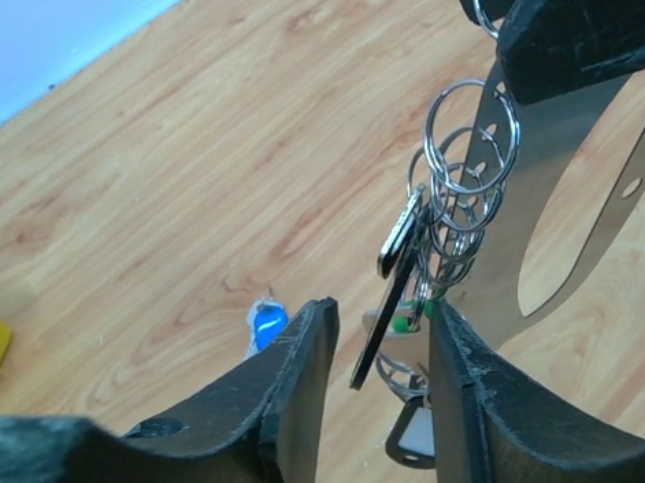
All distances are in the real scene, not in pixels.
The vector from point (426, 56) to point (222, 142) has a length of 0.190 m.
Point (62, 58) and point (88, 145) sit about 0.144 m from each other.
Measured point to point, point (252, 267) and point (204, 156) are 0.128 m apart.
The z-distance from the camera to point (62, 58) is 0.637 m.
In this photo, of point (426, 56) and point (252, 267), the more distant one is point (426, 56).
